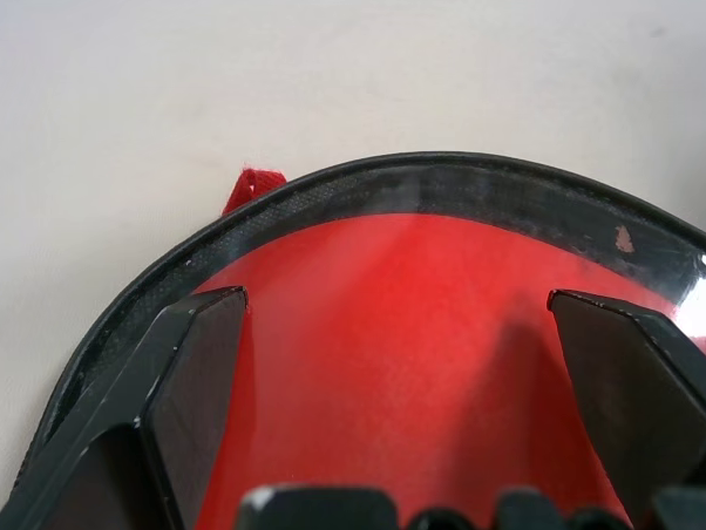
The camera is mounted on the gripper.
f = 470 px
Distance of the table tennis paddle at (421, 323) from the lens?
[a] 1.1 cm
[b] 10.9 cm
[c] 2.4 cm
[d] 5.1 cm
b
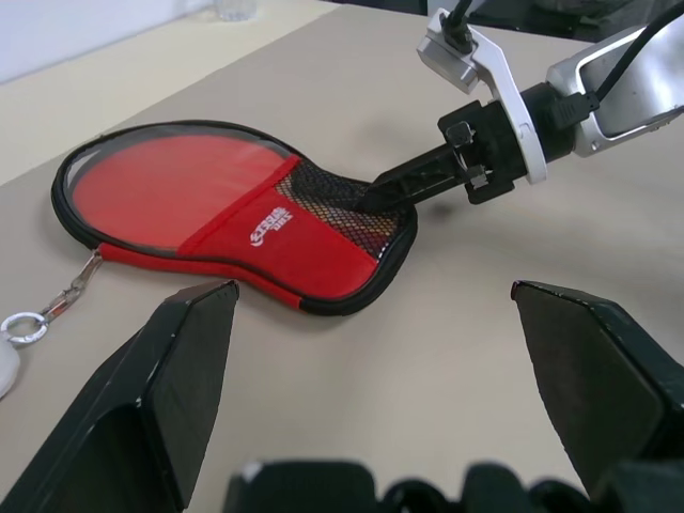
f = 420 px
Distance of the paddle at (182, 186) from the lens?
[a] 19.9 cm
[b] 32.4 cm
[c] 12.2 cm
b
